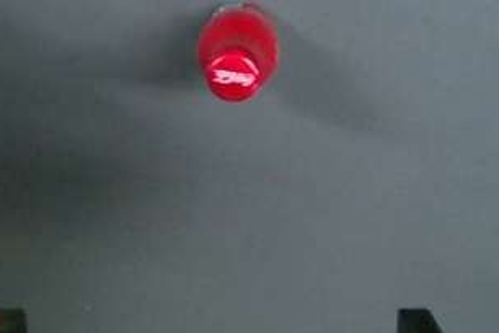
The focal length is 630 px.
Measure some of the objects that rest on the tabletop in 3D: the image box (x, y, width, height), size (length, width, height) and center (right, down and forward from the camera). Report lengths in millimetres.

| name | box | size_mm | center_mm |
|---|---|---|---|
| red bottle | [197, 3, 82, 100] | [44, 41, 190] | [-7, -88, 412] |

